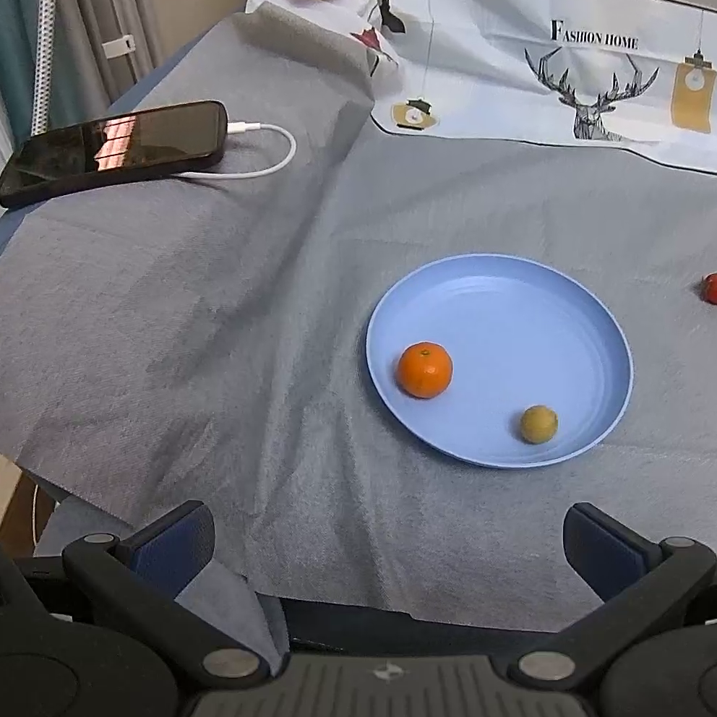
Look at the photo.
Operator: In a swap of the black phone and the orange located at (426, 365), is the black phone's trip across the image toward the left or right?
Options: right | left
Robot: right
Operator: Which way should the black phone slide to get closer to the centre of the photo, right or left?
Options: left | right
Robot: right
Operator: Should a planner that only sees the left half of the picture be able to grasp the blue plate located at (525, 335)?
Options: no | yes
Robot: no
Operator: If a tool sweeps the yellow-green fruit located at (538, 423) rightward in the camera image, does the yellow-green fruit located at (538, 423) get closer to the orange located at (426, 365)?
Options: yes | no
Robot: no
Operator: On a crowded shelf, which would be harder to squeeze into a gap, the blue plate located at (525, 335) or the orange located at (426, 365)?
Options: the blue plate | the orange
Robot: the blue plate
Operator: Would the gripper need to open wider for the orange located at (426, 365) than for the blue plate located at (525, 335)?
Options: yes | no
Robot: no
